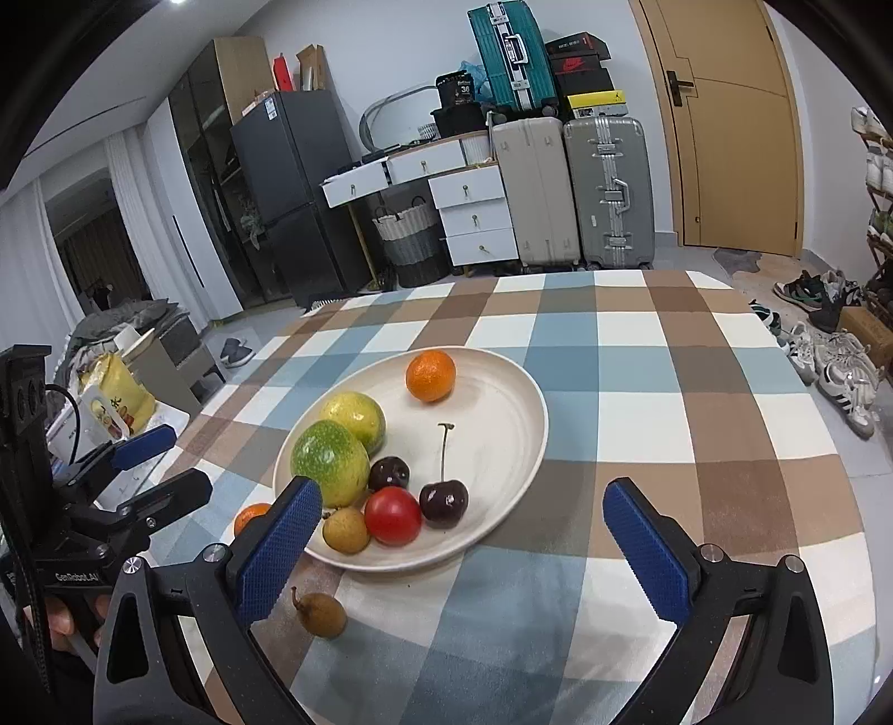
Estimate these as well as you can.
Which of the speckled green fruit near (327, 454) or the orange near (432, 368) would a ball rolled straight from the camera at constant speed hit first, if aimed at each in turn? Return JSON. -> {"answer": "the speckled green fruit"}
If you faced the camera, which of your ears, left or right, would be farther from the fridge near (289, 142)? Return JSON. -> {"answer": "left"}
If y increases upward from the bottom of the image, is the y of the orange near (432, 368) minus the y of the small brown pear-like fruit near (323, 618) positive or negative? Return JSON. -> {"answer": "positive"}
If each half of the frame held a separate inventory, which half's inventory, left or right, would be missing the fridge near (289, 142)? Return JSON. -> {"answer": "right"}
